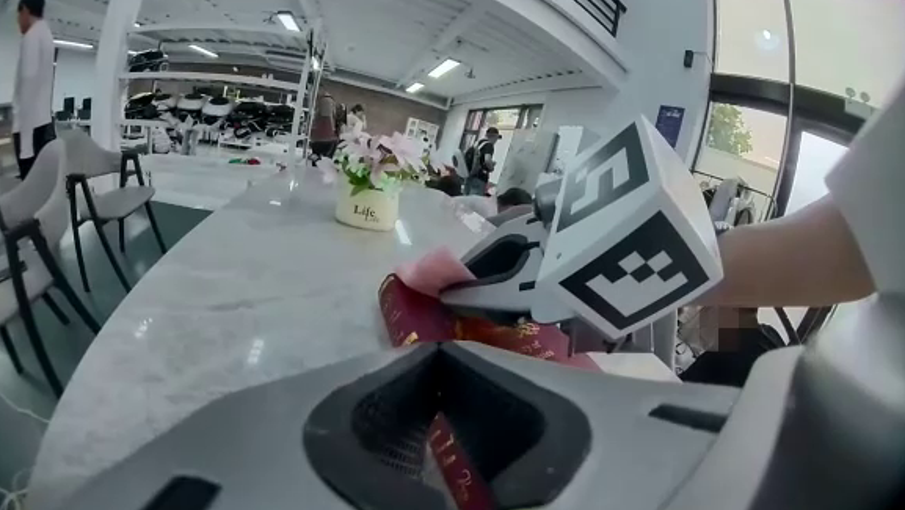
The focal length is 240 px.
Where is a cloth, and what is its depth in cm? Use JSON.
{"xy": [435, 270], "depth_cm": 19.7}
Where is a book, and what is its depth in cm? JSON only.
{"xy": [454, 330], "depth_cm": 18.9}
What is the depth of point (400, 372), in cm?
7.5
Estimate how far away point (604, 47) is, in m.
2.00
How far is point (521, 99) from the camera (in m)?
3.99
